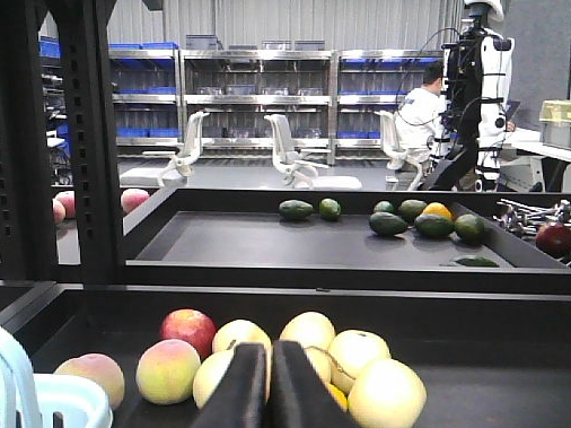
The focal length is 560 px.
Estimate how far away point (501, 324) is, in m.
0.834
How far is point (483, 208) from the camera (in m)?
1.584
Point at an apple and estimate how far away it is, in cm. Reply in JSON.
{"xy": [95, 367], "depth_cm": 62.9}
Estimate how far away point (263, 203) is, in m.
1.621
